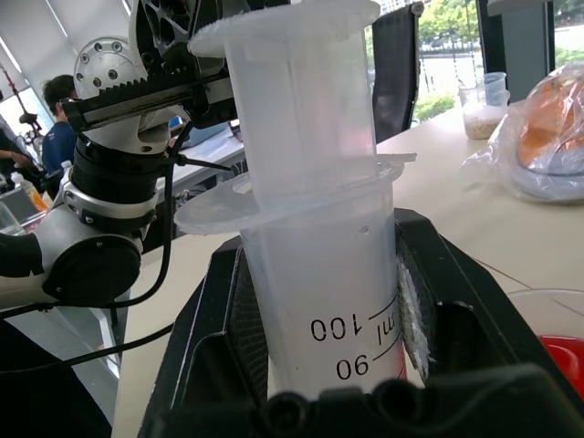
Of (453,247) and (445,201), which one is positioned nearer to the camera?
(453,247)

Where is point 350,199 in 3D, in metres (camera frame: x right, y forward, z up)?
(0.012, 0.068, 0.004)

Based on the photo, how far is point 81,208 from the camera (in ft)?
0.822

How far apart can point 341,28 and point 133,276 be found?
26.5 centimetres

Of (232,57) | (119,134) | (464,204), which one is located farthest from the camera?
(464,204)

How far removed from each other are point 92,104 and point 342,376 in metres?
0.179

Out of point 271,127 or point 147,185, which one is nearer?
point 271,127

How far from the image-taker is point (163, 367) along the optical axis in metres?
0.060

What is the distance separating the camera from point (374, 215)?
71 mm

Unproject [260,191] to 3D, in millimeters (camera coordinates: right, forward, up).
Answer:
(-5, 72, 6)

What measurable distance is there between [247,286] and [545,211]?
17.13 inches

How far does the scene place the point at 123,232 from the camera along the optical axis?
10.40 inches

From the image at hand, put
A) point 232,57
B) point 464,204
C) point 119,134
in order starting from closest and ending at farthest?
point 232,57 → point 119,134 → point 464,204

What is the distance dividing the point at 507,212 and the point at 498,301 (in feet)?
1.360

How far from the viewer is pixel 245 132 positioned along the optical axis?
70 mm

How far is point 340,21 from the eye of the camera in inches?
2.55

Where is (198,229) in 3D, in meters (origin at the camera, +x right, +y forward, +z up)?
(-0.017, 0.070, -0.002)

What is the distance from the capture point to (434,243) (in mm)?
71

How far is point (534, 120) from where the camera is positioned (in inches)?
16.81

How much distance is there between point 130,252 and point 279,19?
24.5cm

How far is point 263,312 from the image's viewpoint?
0.080 m

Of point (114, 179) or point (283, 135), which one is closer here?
point (283, 135)

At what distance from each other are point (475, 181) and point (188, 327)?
1.699 ft
